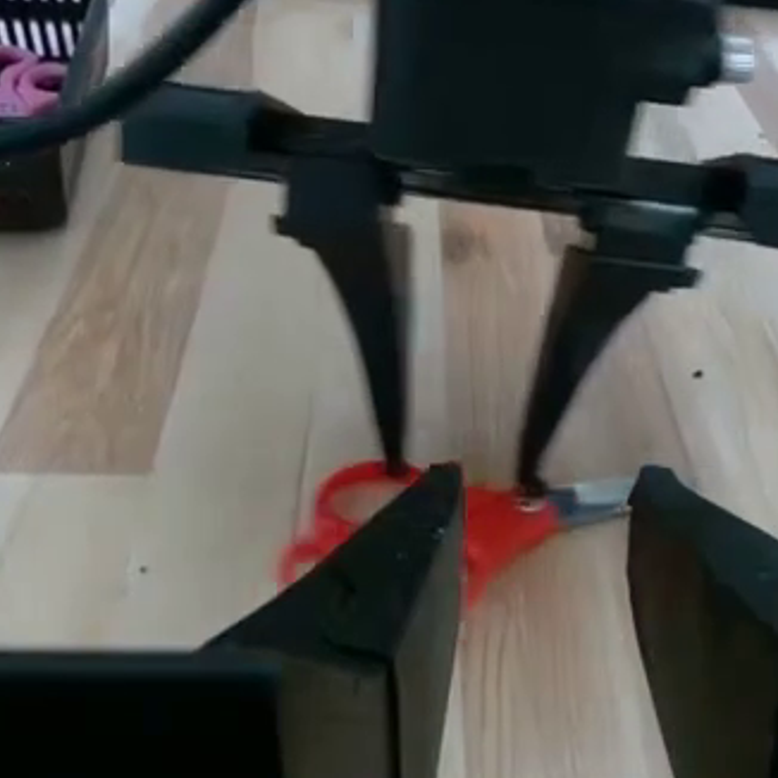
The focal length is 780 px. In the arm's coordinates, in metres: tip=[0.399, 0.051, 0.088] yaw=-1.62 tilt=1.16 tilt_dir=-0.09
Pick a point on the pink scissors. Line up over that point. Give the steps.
Pink scissors: at (3, 84)
Going straight down, the gripper lands at: (470, 759)
Error right in the picture ≈ -0.205 m
Error up in the picture ≈ 0.258 m
Picture right, in the arm's axes = (cos(yaw), sin(yaw)) = (cos(-1.62), sin(-1.62)) = (-0.049, -0.999)
Picture up, in the arm's axes = (-sin(yaw), cos(yaw)) = (0.999, -0.049)
Move = error right × picture right + error up × picture up = -0.205 × (-0.049, -0.999) + 0.258 × (0.999, -0.049) = (0.268, 0.192) m
Goal = tip + move = (0.399, 0.051) + (0.268, 0.192) = (0.667, 0.243) m
Distance to move = √(0.268² + 0.192²) = 0.330 m
Already lined up (within 0.02 m)? 0.330 ≥ 0.02, so no
